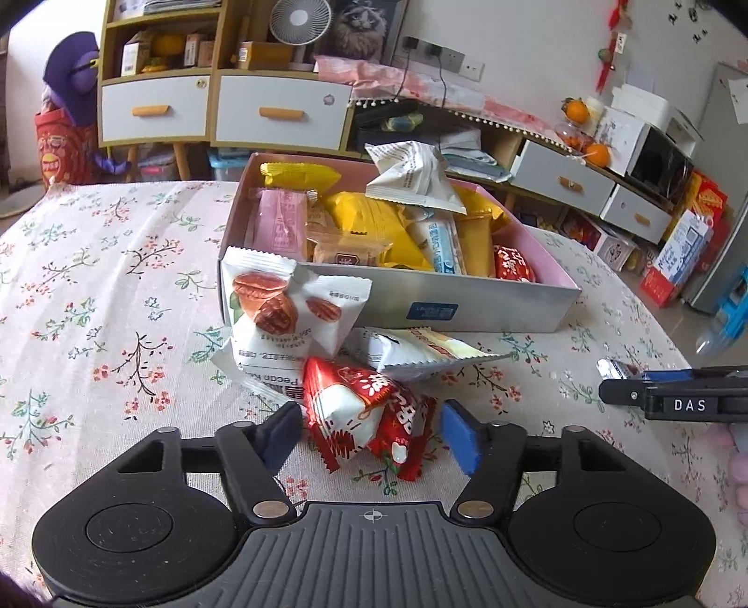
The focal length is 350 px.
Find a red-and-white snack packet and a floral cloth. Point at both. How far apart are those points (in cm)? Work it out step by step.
Red-and-white snack packet: at (344, 397), depth ≈ 12.7 cm
Floral cloth: at (110, 317), depth ≈ 17.8 cm
Gap across the image ≈ 16.2 cm
Depth gap = 17.8 − 12.7 = 5.1 cm
Straight-line distance = √(gap across the image² + depth gap²) = √(16.2² + 5.1²) = 17.0 cm
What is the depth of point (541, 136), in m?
0.93
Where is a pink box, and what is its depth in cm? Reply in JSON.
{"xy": [406, 298], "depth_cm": 20.3}
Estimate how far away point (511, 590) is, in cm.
3.8
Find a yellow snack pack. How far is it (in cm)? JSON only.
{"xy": [289, 176], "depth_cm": 25.4}
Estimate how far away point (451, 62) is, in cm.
97.8
